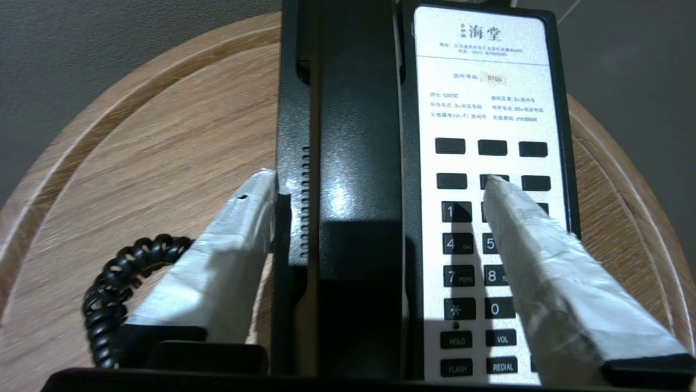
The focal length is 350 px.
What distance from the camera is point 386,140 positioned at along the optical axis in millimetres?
144

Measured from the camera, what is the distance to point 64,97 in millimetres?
339

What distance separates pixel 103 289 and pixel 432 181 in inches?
6.78

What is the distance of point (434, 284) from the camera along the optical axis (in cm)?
17.2

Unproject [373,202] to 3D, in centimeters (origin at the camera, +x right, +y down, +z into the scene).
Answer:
(1.0, 0.1, 13.9)

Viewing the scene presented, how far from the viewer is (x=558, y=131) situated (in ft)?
0.614

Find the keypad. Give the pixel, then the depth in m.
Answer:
(483, 244), 0.174 m

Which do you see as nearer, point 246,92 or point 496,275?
point 496,275

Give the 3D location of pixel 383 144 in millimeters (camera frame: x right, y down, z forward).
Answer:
(15, -23, 143)

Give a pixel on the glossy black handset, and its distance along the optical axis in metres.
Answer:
[358, 163], 0.141 metres

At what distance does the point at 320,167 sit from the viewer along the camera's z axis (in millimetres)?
139

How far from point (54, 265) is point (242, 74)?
15.3cm

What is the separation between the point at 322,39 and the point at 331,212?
7.4 cm

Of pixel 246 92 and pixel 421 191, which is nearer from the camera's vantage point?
pixel 421 191

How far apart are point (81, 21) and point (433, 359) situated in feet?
1.142

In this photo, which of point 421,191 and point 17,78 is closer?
point 421,191

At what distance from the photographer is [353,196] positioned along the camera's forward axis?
0.455 feet

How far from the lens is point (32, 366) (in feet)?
0.591

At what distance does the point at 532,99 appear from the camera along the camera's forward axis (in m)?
0.188
